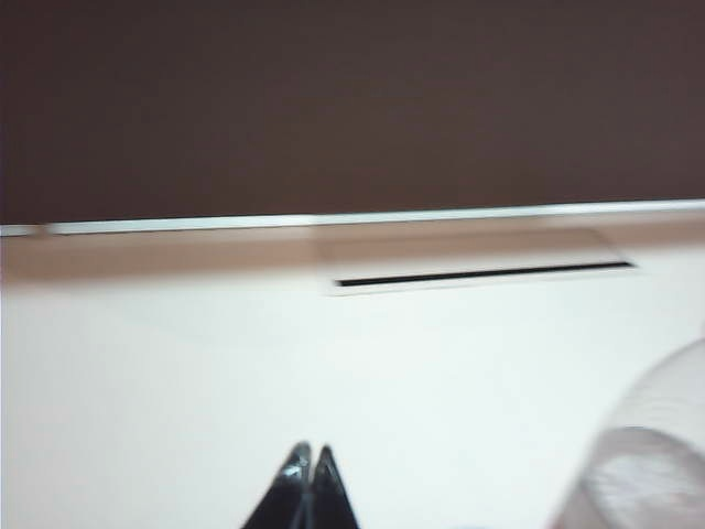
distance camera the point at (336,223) 65.7cm.
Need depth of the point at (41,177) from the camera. 52.7cm.
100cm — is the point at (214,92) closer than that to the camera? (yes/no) Yes.
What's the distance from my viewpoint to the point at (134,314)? 47.6cm.
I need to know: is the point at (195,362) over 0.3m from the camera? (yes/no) Yes.
